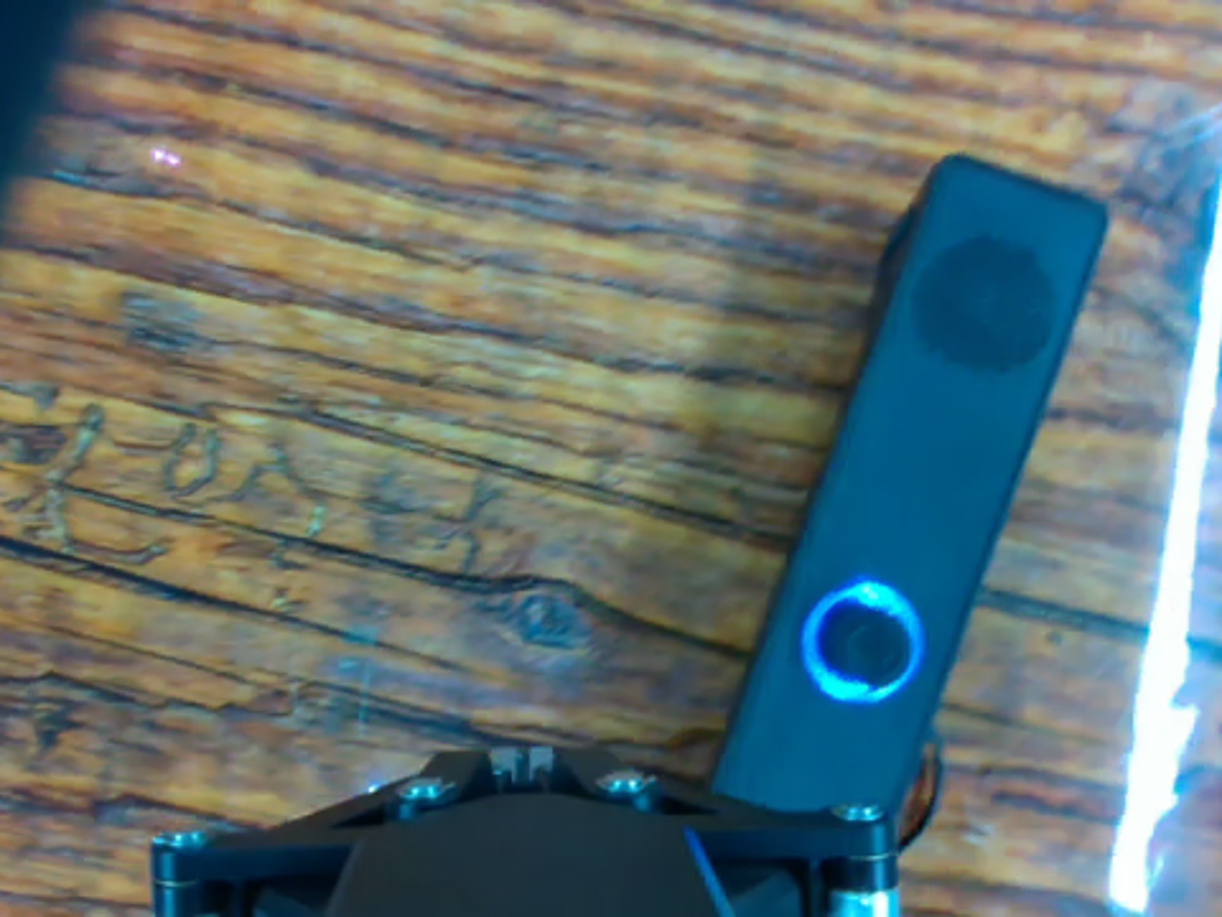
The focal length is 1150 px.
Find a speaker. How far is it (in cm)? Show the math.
Position in the image: (999, 233)
Opposite edges: (826, 469), (1000, 528)
Apparent size = sqrt((1000 - 826)^2 + (528 - 469)^2) = 184 px
True size ≈ 5.8 cm
Distance = focal length * true size / apparent size = 1150 * 5.8 / 184 = 36.2 cm
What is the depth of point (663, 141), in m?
0.423
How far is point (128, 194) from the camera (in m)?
0.410
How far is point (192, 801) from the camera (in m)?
0.414
